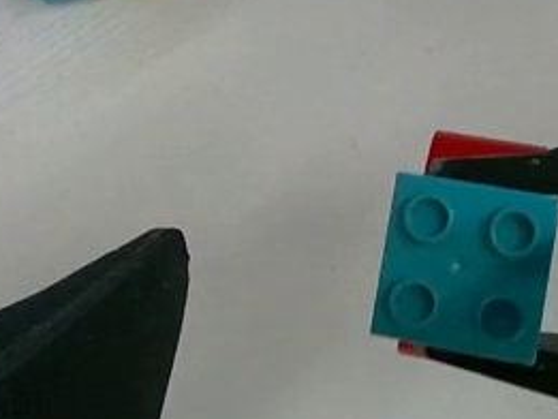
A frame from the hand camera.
Which is at a greater distance from the camera, pixel (396, 240) or pixel (242, 101)?
Answer:
Pixel (242, 101).
What depth would a depth sensor at the camera report for the teal brick @ (460, 266)?
Answer:
Approx. 15.5 centimetres.
In the actual world, the teal brick @ (460, 266) is how far from pixel (396, 240)?
Answer:
Approx. 1.3 centimetres.
How far is pixel (458, 45) from where the picture was taken?
Answer:
Approx. 46.3 centimetres.
Please report how much more distance separates the camera from pixel (31, 272) than from pixel (497, 176).
Answer:
Approx. 17.1 centimetres.
